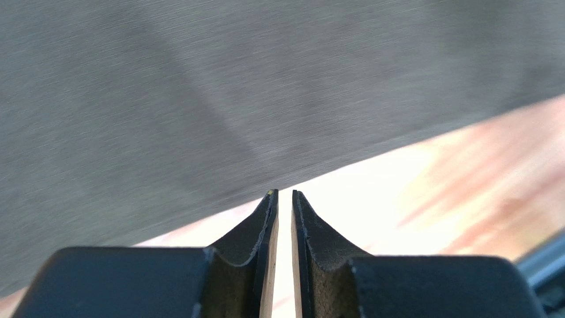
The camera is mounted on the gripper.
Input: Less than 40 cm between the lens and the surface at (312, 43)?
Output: Yes
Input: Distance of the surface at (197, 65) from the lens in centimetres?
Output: 17.2 cm
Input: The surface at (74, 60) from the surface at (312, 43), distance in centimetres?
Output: 13.8 cm
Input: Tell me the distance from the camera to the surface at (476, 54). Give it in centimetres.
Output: 20.9 cm
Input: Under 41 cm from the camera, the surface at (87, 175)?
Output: Yes
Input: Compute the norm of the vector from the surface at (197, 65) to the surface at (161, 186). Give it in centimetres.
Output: 8.2 cm
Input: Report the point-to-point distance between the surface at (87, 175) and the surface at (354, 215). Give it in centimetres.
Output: 19.0 cm
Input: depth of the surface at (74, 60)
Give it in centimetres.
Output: 15.7 cm
